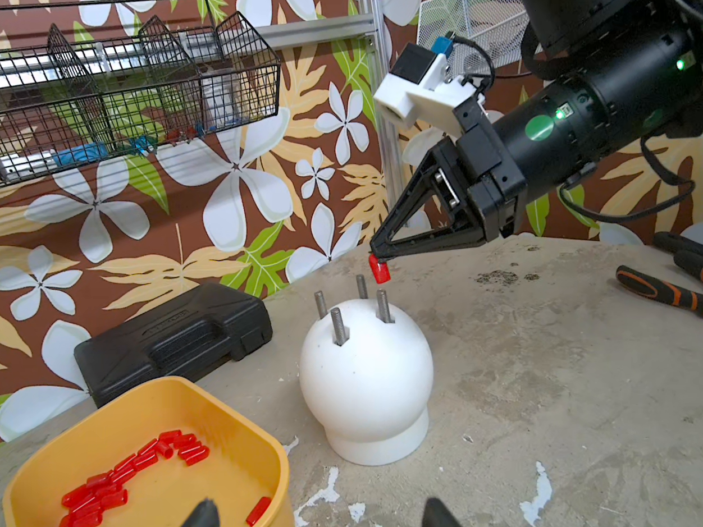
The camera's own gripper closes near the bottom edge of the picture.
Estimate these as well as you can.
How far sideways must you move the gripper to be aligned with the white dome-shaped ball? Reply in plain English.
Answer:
Close to 3.2 cm to the right.
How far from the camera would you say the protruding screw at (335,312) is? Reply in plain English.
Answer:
Depth: 29.4 cm.
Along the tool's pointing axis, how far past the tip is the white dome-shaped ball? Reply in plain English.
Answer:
Something like 16.6 cm.
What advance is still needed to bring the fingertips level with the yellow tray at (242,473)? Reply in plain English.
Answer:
That'd be 17.8 cm.
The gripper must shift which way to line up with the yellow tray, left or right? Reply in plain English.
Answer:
Confirmed: left.
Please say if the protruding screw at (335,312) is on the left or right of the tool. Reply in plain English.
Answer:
Right, as far as I can tell.
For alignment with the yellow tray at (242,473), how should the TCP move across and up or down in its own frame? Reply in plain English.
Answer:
To center the yellow tray at (242,473) on the tool axis, the gripper moves 7.2 cm to the left and 19.1 cm down.
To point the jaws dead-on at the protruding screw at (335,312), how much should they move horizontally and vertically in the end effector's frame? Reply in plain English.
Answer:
Move the gripper 1.0 cm to the right and 4.8 cm down.
